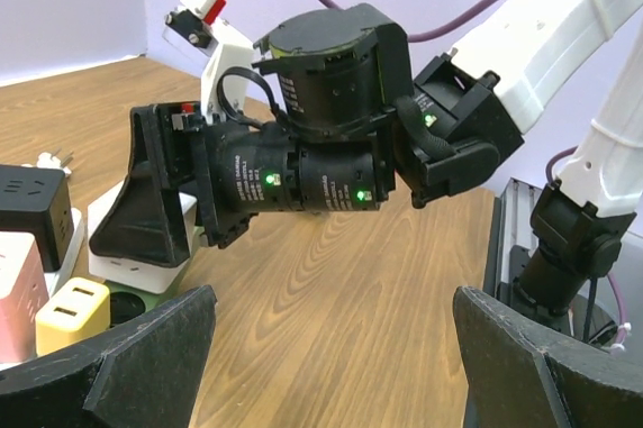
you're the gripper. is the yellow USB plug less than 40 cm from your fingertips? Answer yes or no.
Yes.
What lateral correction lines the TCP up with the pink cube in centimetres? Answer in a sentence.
The side offset from the fingertips to the pink cube works out to 19.0 cm to the left.
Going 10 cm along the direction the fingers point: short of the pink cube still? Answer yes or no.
No.
